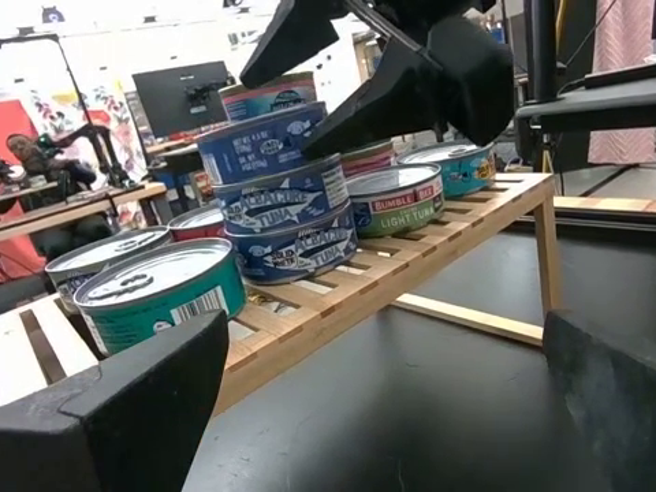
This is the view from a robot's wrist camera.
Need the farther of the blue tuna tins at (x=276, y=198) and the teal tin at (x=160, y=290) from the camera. the blue tuna tins
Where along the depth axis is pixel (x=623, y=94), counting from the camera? approx. 85.5 cm
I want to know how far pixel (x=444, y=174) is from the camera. approx. 35.8 cm
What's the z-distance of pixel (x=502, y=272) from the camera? approx. 58.3 cm
